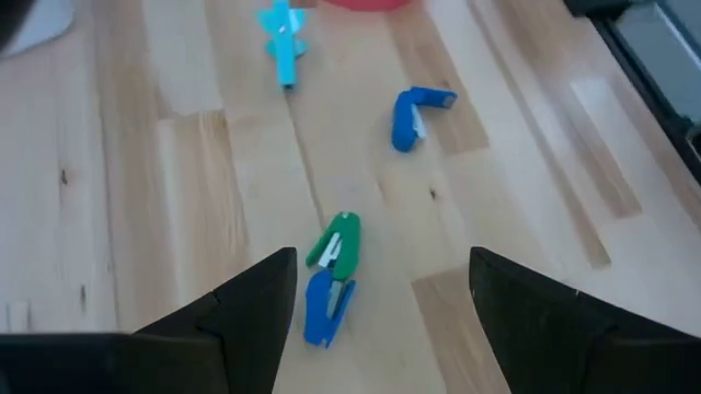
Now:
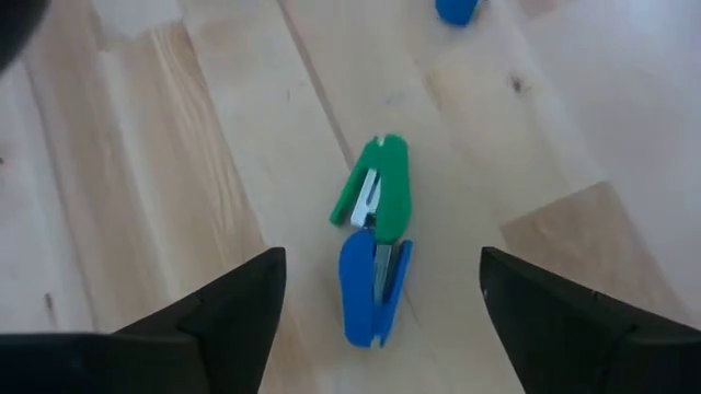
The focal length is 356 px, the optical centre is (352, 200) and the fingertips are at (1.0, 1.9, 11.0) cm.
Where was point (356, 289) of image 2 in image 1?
[315, 307]
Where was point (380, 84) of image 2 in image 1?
[349, 179]
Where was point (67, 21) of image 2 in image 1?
[138, 93]
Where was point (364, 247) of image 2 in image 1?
[324, 281]
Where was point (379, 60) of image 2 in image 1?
[350, 164]
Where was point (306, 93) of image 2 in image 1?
[299, 175]
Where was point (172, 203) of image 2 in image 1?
[193, 232]
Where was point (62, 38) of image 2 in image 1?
[132, 105]
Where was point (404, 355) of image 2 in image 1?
[339, 357]
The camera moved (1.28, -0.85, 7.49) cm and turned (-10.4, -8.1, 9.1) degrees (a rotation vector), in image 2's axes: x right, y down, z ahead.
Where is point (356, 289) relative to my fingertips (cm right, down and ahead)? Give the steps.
Match in image 1: (315, 307)
Lens distortion: small
With the camera's turn undone = (315, 307) rotated by (10.4, 8.1, -9.1) degrees = (378, 240)
Shift in y = 240 - 289 = -49 px
Pixels from centre = 240 - 200 = 40 px
Depth = (focal length * move down - pixels from centre * move ahead) / shift = (356 * (-0.85) - 40 * 7.49) / (-49) = (-302.6 - 299.6) / (-49) = -602.2 / (-49) = 12.3 cm
Right of the camera = (x - centre x) * depth / focal length = (356 - 352) * 12.3 / 356 = 0.1 cm
Down from the camera = (y - centre y) * depth / focal length = (289 - 200) * 12.3 / 356 = 3.1 cm
Offset = (right, down, depth) - fingertips = (0.1, 3.1, 12.3) - (1.0, 1.9, 11.0) = (-0.9, 1.2, 1.3) cm
Between the fingers? maybe
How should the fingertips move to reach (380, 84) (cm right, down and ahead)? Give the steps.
Match in image 1: (349, 179)
Lens distortion: small
With the camera's turn undone = (349, 179) rotated by (10.4, 8.1, -9.1) degrees = (391, 109)
Shift in y = 109 - 84 = 25 px
Pixels from centre = 109 - 200 = -91 px
Depth = (focal length * move down - pixels from centre * move ahead) / shift = (356 * (-0.85) - (-91) * 7.49) / 25 = (-302.6 - (-681.59)) / 25 = 378.99 / 25 = 15.2 cm
Right of the camera = (x - centre x) * depth / focal length = (380 - 352) * 15.2 / 356 = 1.2 cm
Down from the camera = (y - centre y) * depth / focal length = (84 - 200) * 15.2 / 356 = -5.0 cm
Offset = (right, down, depth) - fingertips = (1.2, -5.0, 15.2) - (1.0, 1.9, 11.0) = (0.2, -6.9, 4.2) cm
Between the fingers? no
